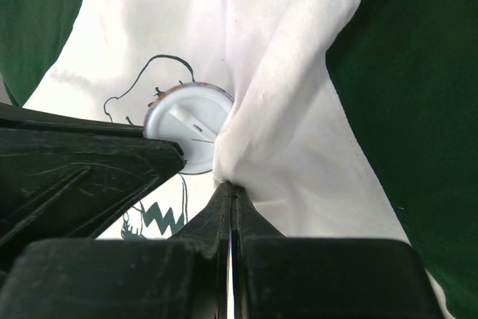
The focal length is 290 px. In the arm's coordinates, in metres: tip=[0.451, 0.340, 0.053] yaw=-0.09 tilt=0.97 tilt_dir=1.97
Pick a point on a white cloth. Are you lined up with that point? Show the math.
White cloth: pixel (252, 44)
Where the gripper would land if it went straight down: (256, 186)
Error right in the image ≈ 0.003 m
Error up in the image ≈ 0.079 m
Image right, in the arm's axes = (cos(yaw), sin(yaw)) = (cos(-0.09), sin(-0.09)) = (0.996, -0.090)
Image up, in the arm's axes = (-sin(yaw), cos(yaw)) = (0.090, 0.996)
Move = error right × image right + error up × image up = 0.003 × (0.996, -0.090) + 0.079 × (0.090, 0.996) = (0.010, 0.078) m
New position = tip + move = (0.451, 0.340) + (0.010, 0.078) = (0.461, 0.418) m
Length of the move = √(0.010² + 0.078²) = 0.079 m
Lined up (within 0.02 m)? 0.079 ≥ 0.02, so no
